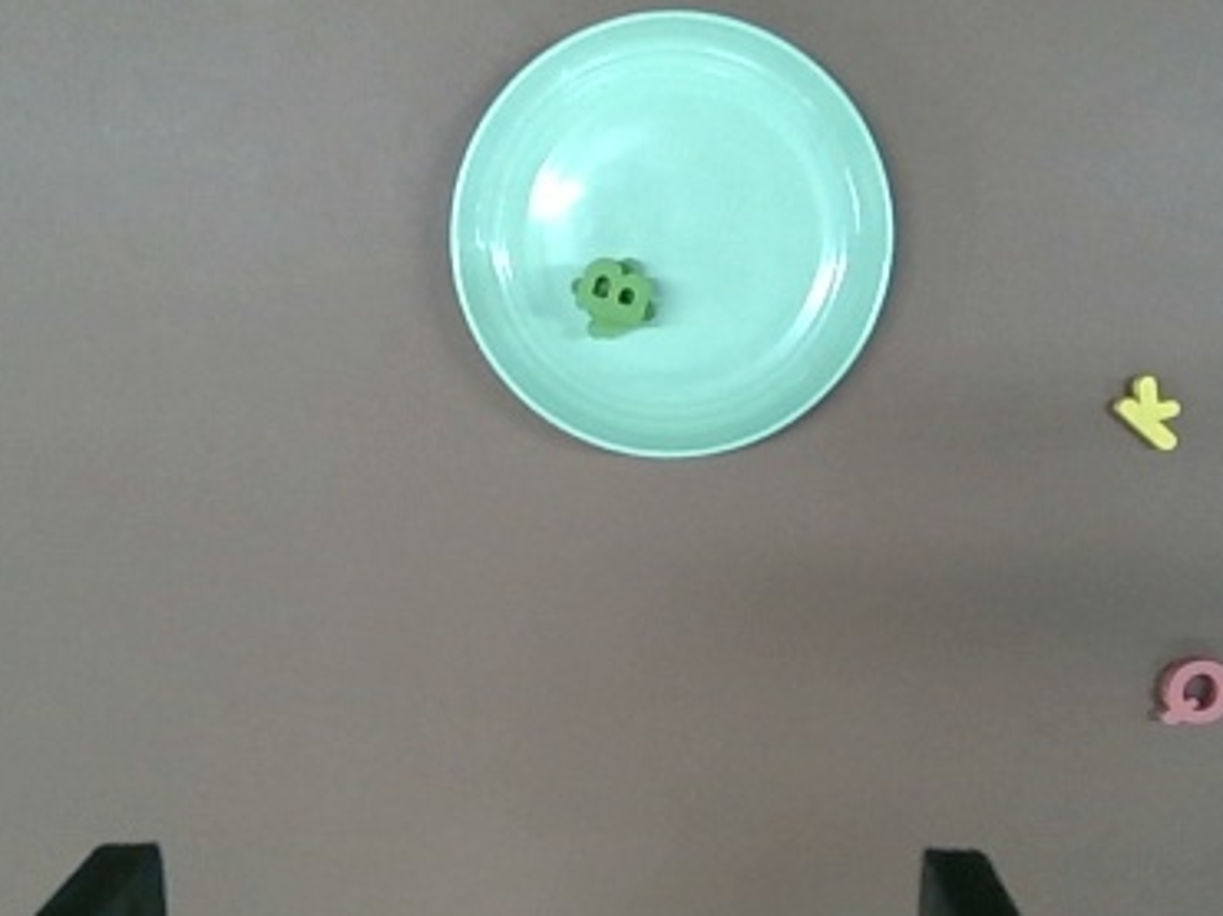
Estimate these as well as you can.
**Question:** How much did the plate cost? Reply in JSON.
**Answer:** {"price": null, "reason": "can't tell from the photo"}

**Question:** Could you tell me the width of the pale green plate at x=712, y=127, in cm?
**Answer:** 20.0 centimeters.

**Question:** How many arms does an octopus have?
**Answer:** Eight arms

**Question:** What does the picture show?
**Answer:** A mint-green plate with a small green object on it sits on a grey-brown surface, with a yellow piece and a pink piece off to the right.

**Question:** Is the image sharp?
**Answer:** No, it looks a little soft and grainy.

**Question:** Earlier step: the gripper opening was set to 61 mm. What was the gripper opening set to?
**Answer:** 61 mm

